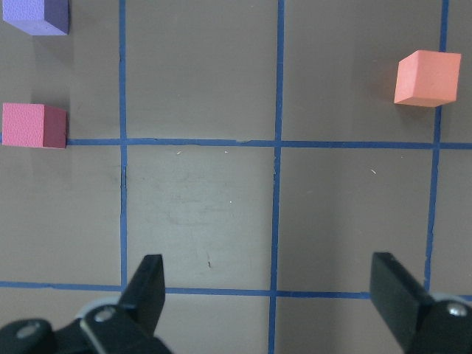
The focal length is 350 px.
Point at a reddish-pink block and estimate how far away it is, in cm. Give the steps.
Pixel: (32, 125)
Edge pixels: (33, 147), (35, 104)
Apparent size = sqrt((35 - 33)^2 + (147 - 104)^2) = 43 px
Physical size: about 5.9 cm
Depth = focal length * physical size / apparent size = 350 * 5.9 / 43 = 48.0 cm
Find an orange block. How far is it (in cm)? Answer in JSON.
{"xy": [428, 74], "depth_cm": 45.1}
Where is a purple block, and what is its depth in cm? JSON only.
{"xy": [40, 18], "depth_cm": 45.6}
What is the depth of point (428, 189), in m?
0.520
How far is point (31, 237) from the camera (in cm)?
54.5
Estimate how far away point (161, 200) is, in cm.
53.3
